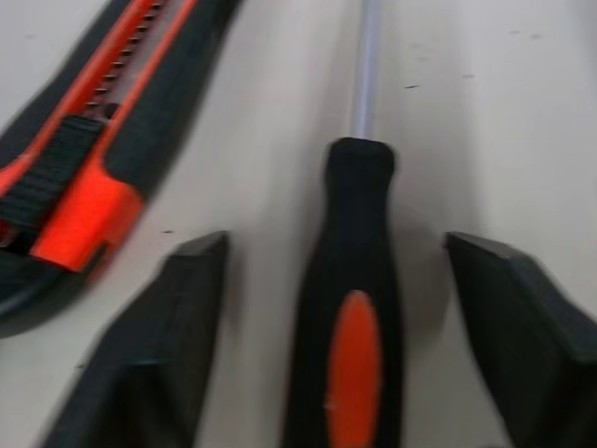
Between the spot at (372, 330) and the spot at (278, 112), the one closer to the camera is the spot at (372, 330).
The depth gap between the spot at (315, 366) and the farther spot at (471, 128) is 3.8 cm.
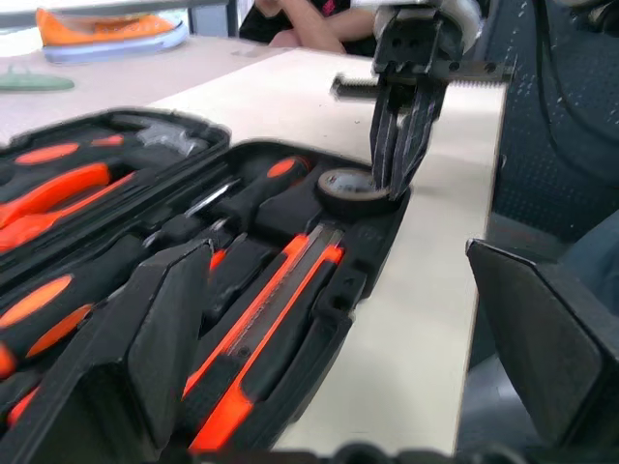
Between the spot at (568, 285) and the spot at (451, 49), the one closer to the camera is the spot at (568, 285).
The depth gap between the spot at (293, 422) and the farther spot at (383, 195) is 9.4 cm.
